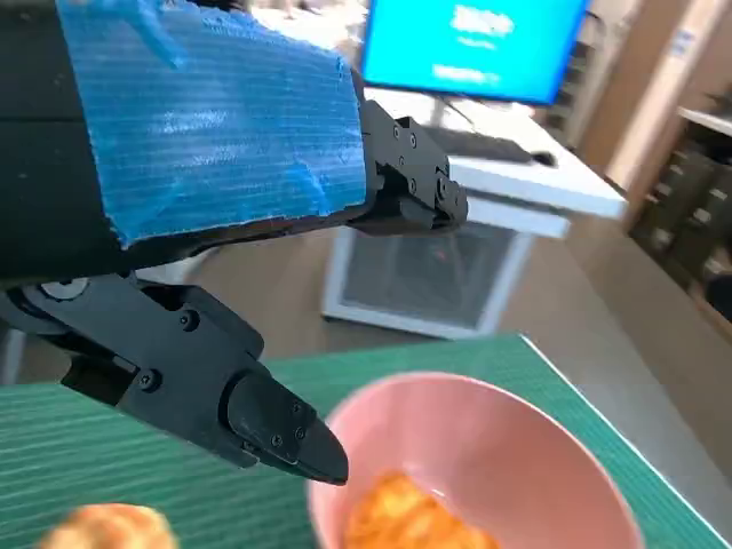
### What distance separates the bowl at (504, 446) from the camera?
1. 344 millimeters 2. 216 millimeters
1. 344 millimeters

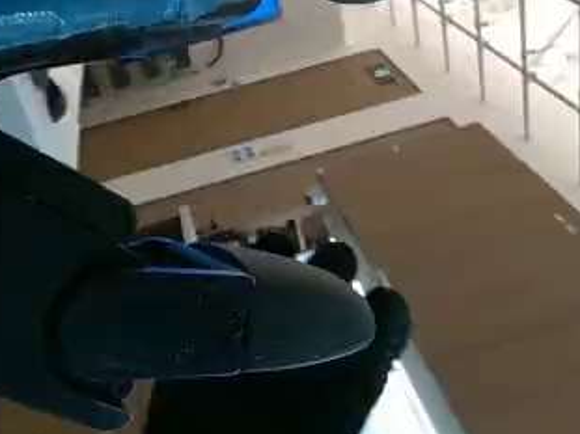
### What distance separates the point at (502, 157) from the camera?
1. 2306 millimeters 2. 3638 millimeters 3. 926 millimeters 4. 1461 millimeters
2. 3638 millimeters

